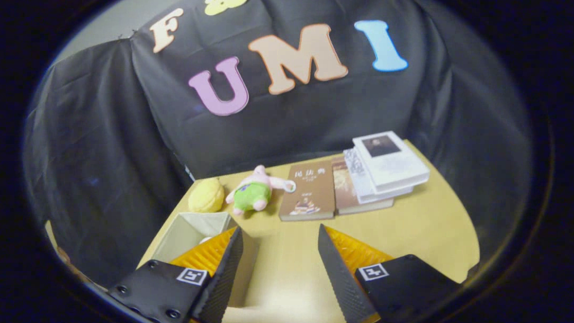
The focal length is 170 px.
Q1. Which would the camera see as farther away: point (364, 190) or point (230, 129)?
A1. point (230, 129)

Q2. In this image, which is closer: point (359, 63) or point (217, 120)?
A2. point (359, 63)

Q3. Estimate how far from the lens point (319, 183) is. In cm, please.
A3. 56.2 centimeters

Q4. Determine whether point (302, 119) is positioned farther from the camera than point (303, 245). Return a boolean.
A4. true

